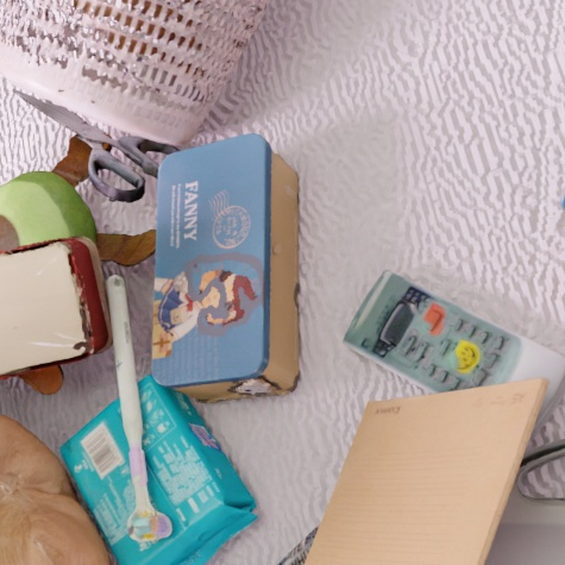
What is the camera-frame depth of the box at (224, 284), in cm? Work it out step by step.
Opposite edges: (229, 138), (227, 400)
True span across the view ≈ 17.7 cm
Span in pixels = sqrt((229 - 227)^2 + (400 - 138)^2) = 262 px
Focal length ≈ 1090 px
Distance from the camera = focal length * true span / span in pixels = 1090 * 17.7 / 262 = 73.6 cm
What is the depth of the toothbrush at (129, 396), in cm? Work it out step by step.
Opposite edges: (122, 277), (147, 544)
True span across the view ≈ 17.8 cm
Span in pixels = sqrt((147 - 122)^2 + (544 - 277)^2) = 268 px
Distance from the camera = focal length * true span / span in pixels = 1090 * 17.8 / 268 = 72.4 cm
